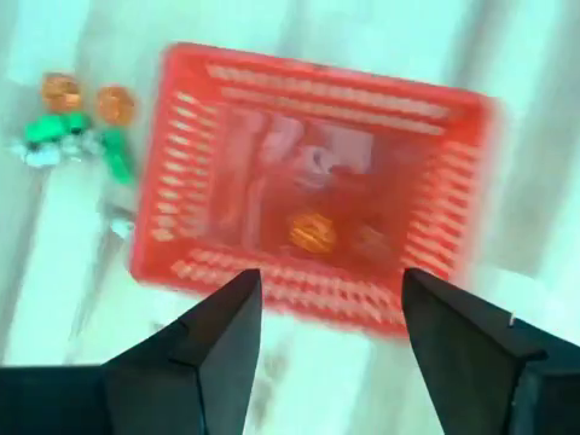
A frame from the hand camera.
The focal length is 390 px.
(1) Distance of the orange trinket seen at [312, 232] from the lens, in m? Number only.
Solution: 0.233
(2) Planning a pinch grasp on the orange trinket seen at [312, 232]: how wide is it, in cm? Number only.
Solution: 2.7
